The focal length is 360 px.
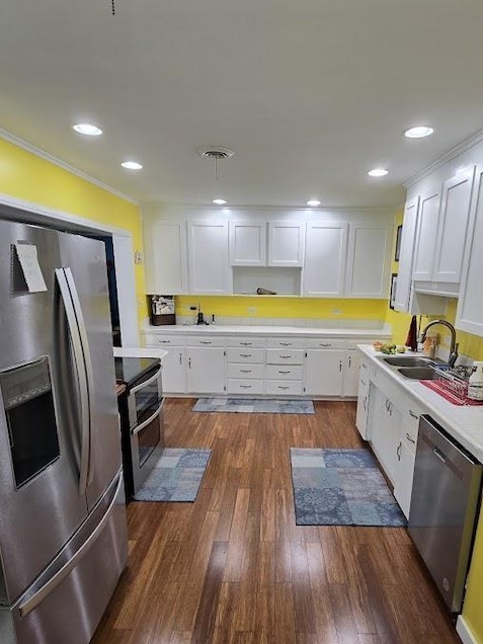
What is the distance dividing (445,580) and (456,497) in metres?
0.45

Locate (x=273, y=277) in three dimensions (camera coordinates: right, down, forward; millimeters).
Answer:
(458, -557, 5032)

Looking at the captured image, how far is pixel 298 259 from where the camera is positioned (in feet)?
15.4

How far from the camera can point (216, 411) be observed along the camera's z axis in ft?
14.0

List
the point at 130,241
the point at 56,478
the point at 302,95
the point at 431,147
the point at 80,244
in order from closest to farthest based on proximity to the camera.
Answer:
the point at 56,478 < the point at 80,244 < the point at 302,95 < the point at 431,147 < the point at 130,241

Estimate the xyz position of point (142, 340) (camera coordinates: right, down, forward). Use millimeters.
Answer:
(-1240, 278, 4679)

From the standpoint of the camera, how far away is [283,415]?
13.6 feet

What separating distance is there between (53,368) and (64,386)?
0.09 metres

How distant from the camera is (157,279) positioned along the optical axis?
4.89 m

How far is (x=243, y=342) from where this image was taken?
4577 millimetres

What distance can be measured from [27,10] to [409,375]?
2778 mm

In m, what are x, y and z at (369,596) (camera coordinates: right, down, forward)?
(0.65, 1.41, 1.65)

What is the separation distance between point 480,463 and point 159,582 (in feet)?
5.55

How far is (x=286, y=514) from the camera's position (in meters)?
2.33

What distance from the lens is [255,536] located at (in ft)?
6.96

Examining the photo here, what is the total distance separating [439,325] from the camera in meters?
3.07

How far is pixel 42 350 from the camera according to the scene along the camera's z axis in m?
1.23

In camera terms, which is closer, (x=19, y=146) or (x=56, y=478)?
(x=56, y=478)

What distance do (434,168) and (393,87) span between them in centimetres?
131

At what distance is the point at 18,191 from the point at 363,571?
305 cm

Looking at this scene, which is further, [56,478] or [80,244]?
[80,244]

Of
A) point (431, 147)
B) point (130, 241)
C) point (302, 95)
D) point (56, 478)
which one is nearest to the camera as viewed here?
point (56, 478)

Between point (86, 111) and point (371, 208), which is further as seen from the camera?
point (371, 208)
